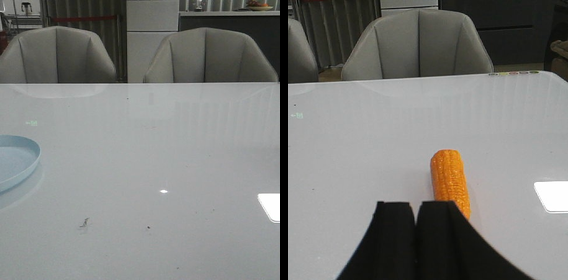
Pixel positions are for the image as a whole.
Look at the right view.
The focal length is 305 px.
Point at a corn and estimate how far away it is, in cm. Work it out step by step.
Location: (450, 180)
Edge pixels: (432, 188), (466, 183)
Span in pixels = √((466 − 432)² + (188 − 183)²) = 34 px
Real span ≈ 4.1 cm
Depth = focal length × real span / span in pixels = 305 × 4.1 / 34 = 36.8 cm
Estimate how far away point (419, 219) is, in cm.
10.4
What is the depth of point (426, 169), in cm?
45.9
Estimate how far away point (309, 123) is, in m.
0.636
